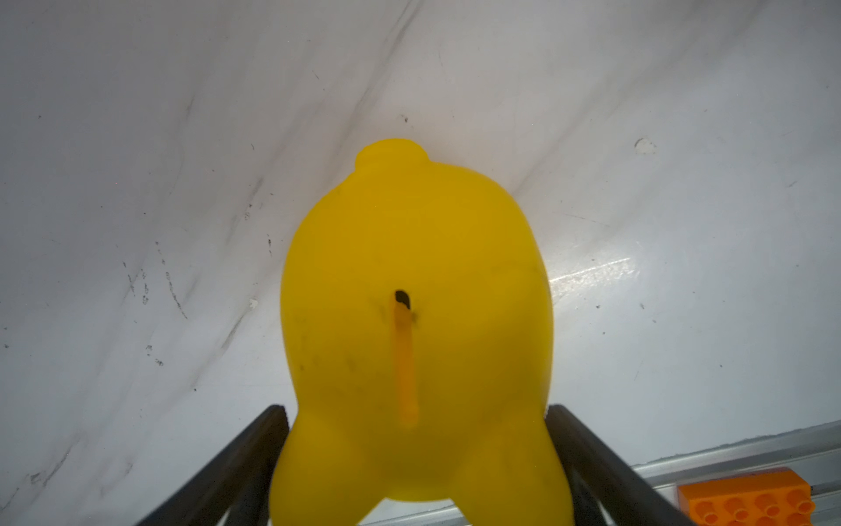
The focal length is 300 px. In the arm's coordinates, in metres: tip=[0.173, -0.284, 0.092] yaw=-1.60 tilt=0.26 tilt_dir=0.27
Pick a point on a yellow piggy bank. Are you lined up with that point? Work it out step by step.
Yellow piggy bank: at (416, 319)
Spot straight below the gripper: (417, 423)
Offset right in the image: about 0.001 m
Offset up in the image: about 0.040 m
Image right, in the arm's axes = (cos(yaw), sin(yaw)) = (cos(-1.60), sin(-1.60)) = (-0.029, -1.000)
Image up, in the arm's axes = (-sin(yaw), cos(yaw)) = (1.000, -0.029)
Move = offset right * image right + offset up * image up = 0.001 * (-0.029, -1.000) + 0.040 * (1.000, -0.029) = (0.040, -0.002) m
New position = tip + move = (0.173, -0.284) + (0.040, -0.002) = (0.213, -0.286) m
Length of the move = sqrt(0.040^2 + (-0.002)^2) = 0.040 m
Lined up (within 0.02 m)? 0.040 >= 0.02, so no
